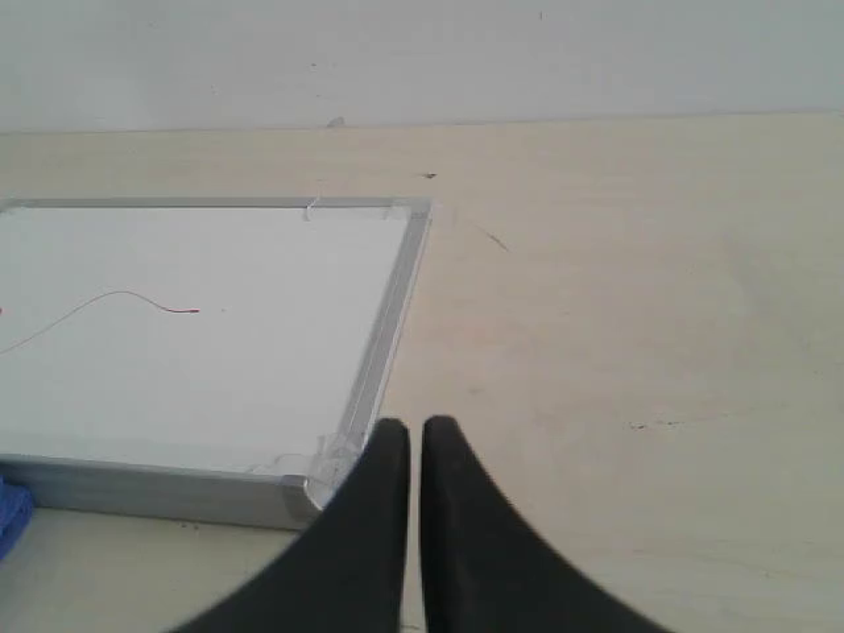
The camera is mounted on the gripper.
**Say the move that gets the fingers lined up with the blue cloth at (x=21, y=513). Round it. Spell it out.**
Left nineteen centimetres and down fourteen centimetres.

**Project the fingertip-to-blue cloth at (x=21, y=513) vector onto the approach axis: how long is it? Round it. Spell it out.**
Sixteen centimetres.

